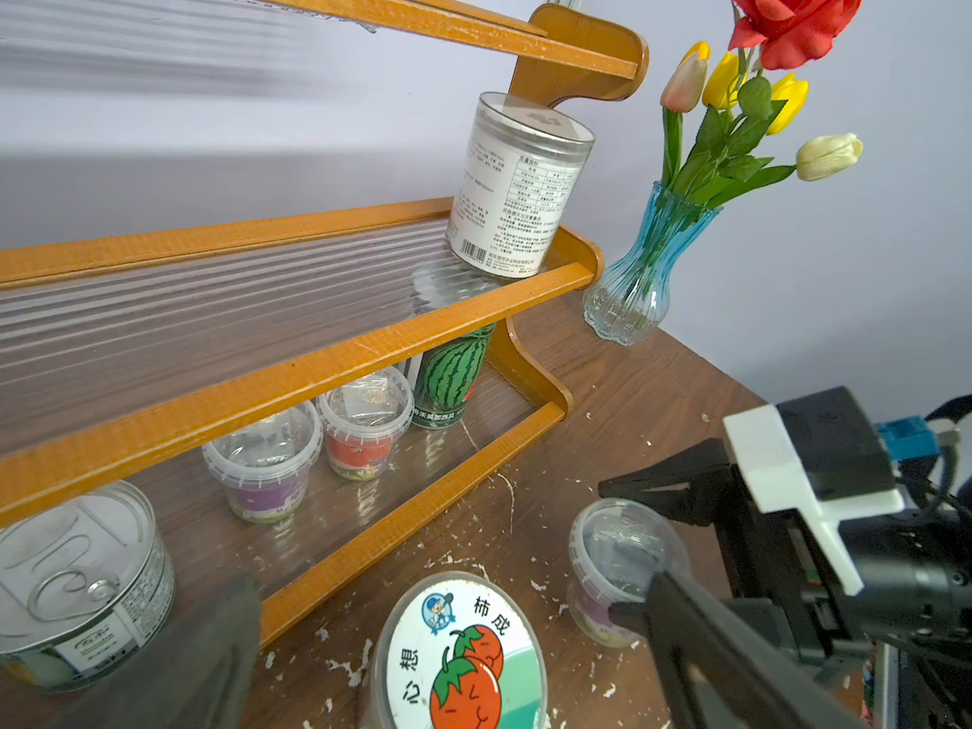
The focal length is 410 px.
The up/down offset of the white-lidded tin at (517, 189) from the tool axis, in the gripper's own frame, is 5.9 centimeters up.
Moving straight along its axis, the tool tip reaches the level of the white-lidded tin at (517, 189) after 23.0 centimeters.
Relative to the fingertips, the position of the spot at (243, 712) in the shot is lower.
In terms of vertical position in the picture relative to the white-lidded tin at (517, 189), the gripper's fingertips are further down.
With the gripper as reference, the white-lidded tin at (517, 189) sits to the right.
